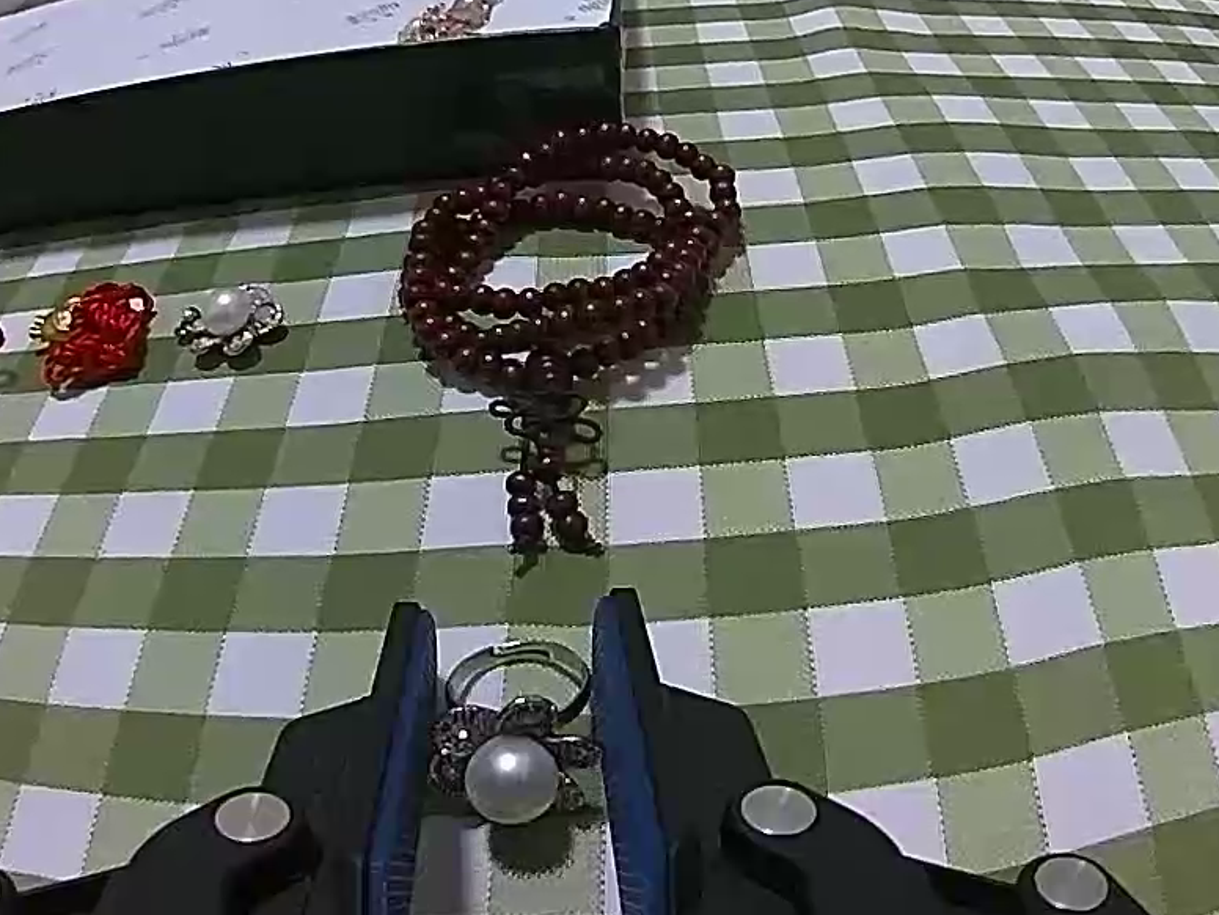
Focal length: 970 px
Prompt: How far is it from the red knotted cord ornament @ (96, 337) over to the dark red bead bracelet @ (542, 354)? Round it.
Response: approx 0.09 metres

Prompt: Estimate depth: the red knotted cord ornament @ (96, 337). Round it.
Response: About 0.19 metres from the camera.

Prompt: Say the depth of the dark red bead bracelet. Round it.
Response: About 0.17 metres from the camera.

